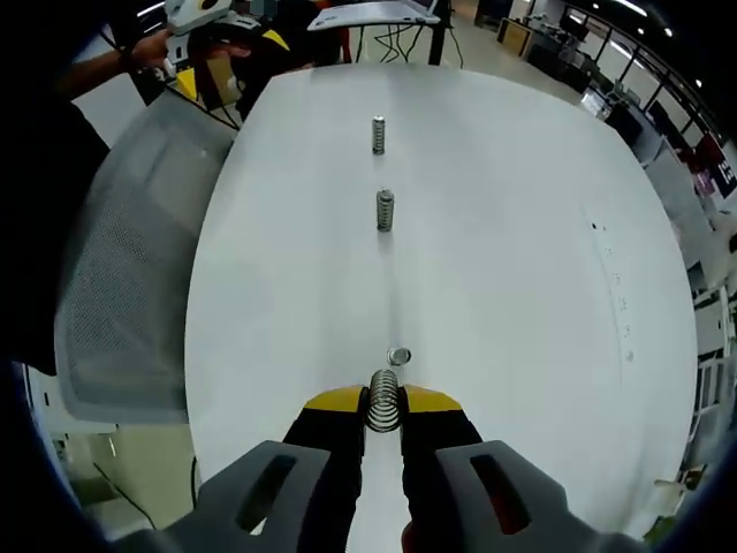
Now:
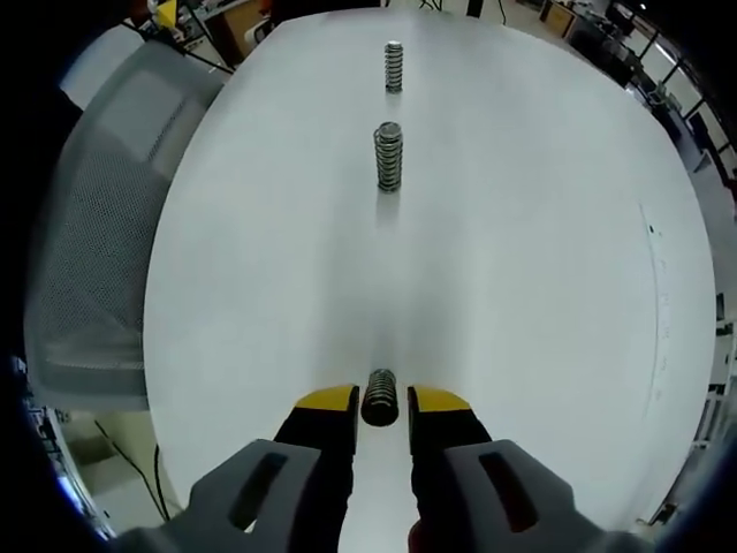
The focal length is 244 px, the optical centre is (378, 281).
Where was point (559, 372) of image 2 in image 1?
[526, 342]
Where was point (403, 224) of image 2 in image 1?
[397, 253]
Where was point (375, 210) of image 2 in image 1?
[375, 247]
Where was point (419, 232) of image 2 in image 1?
[408, 257]
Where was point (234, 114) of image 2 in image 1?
[249, 172]
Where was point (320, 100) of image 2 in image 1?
[322, 163]
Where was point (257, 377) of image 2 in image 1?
[302, 373]
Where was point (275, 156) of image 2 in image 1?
[296, 209]
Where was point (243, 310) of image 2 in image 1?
[287, 324]
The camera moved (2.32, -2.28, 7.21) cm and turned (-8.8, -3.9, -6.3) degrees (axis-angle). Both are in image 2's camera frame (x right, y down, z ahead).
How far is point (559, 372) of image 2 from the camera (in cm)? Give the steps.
Match in image 1: (526, 342)
Lens distortion: too large to triangulate
Estimated depth ≈ 13.9 cm
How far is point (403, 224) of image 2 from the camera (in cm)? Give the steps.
Match in image 1: (397, 253)
Lens distortion: small
With the camera's turn undone = (397, 253) rotated by (8.8, 3.9, 6.3) degrees = (420, 217)
Shift in x = 420 − 403 = 17 px
Pixels from centre = 420 − 378 = 42 px
Depth = (focal length × move right − pixels from centre × move ahead) ÷ shift = (244 × 2.32 − 42 × 7.21) ÷ 17 = (566.08 − 302.82) ÷ 17 = 263.26 ÷ 17 = 15.5 cm
